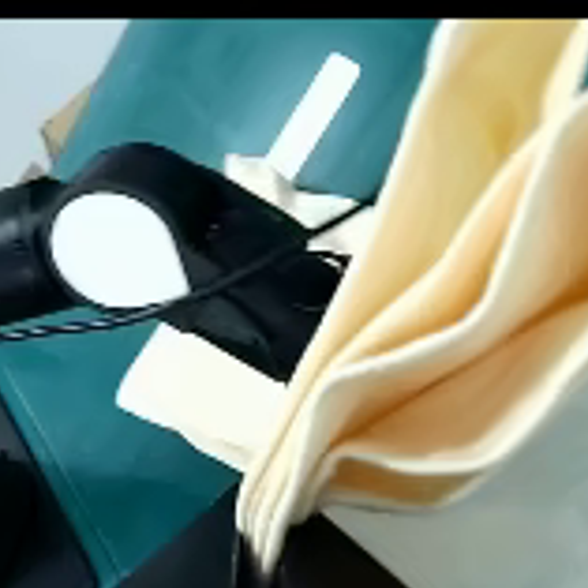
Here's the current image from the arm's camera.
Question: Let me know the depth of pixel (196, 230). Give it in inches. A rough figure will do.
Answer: 15

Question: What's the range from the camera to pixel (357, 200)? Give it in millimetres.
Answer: 547

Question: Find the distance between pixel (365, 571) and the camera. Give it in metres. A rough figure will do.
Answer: 0.13

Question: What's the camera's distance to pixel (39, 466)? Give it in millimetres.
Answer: 713

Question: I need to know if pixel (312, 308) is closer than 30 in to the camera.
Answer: yes

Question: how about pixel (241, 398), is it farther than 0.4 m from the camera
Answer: yes

